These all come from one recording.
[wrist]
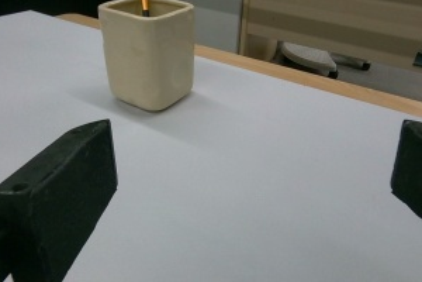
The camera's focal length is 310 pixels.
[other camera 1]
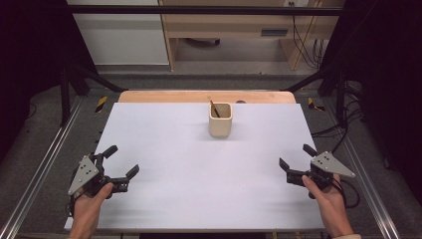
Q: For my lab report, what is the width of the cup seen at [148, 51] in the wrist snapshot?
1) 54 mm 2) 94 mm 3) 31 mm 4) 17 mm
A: 2
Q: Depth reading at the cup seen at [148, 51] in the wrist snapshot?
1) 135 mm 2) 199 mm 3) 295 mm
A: 3
